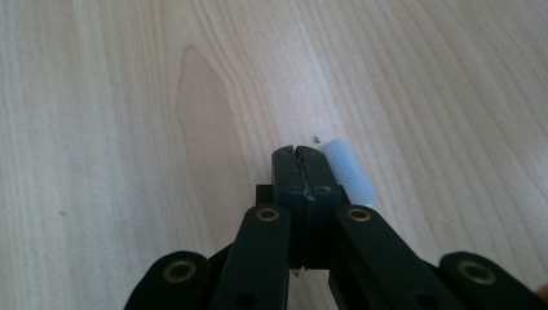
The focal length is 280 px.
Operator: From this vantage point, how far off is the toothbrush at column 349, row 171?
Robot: Roughly 102 mm.
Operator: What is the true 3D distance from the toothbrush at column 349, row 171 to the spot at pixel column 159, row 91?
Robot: Roughly 85 mm.
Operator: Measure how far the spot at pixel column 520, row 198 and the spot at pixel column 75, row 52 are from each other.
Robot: Roughly 198 mm.
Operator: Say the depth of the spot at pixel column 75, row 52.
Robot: Roughly 122 mm.
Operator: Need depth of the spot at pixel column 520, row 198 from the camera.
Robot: Roughly 114 mm.
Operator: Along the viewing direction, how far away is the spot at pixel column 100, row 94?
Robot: Roughly 118 mm.
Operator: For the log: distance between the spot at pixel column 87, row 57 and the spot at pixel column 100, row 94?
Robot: Roughly 19 mm.
